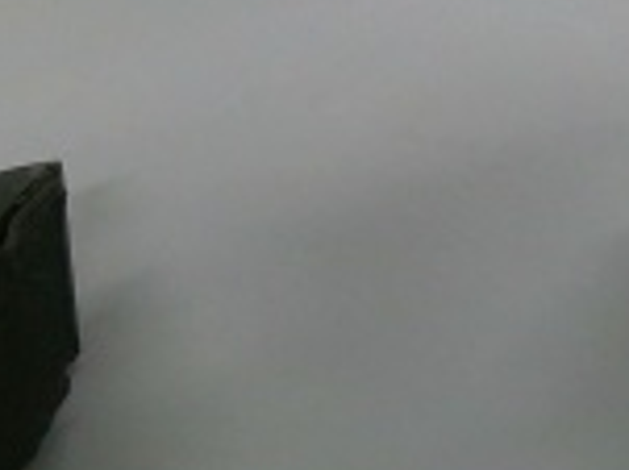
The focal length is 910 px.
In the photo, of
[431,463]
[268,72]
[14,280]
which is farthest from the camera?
[268,72]

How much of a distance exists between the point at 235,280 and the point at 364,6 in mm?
45

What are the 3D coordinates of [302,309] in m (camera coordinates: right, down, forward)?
(-0.001, 0.009, 0.109)

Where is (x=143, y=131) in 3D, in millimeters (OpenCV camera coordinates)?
(-23, -14, 120)

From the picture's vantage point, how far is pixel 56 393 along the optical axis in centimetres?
9.9

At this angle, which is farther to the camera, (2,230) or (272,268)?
(272,268)

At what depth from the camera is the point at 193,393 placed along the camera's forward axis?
10.5cm

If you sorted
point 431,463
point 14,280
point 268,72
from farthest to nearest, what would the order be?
point 268,72 → point 431,463 → point 14,280

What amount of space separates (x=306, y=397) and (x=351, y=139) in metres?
0.03

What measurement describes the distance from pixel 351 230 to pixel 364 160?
0.034ft

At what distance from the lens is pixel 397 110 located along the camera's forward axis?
0.12 metres

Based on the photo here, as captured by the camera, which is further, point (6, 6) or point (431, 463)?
point (6, 6)

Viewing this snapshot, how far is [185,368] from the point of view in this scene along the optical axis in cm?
10.7

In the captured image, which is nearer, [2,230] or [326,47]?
[2,230]

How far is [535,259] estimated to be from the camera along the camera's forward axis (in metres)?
0.11

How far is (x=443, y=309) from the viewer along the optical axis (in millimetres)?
109

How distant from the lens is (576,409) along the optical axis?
104mm

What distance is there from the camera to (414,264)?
111mm

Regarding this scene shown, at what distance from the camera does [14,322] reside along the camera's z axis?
8.0 centimetres

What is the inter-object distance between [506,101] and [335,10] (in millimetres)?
28

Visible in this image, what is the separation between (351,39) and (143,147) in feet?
0.11

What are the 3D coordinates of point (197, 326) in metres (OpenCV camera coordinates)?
(-0.014, 0.011, 0.109)

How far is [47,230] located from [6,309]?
0.42 inches
